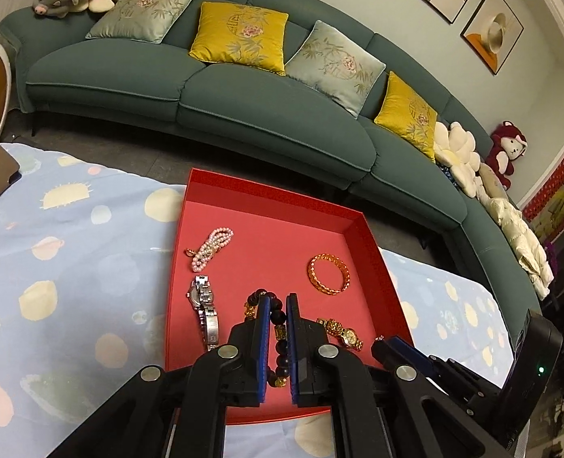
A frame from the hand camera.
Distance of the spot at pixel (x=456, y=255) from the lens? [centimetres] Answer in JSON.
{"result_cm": 111.3}
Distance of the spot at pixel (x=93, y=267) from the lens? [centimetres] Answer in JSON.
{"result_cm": 18.2}
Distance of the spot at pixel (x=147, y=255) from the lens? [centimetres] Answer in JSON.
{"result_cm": 21.9}
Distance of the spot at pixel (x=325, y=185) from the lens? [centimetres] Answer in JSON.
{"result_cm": 109.6}
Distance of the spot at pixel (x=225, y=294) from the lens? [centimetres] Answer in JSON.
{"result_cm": 23.1}
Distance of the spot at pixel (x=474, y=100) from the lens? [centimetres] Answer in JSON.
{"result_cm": 133.8}
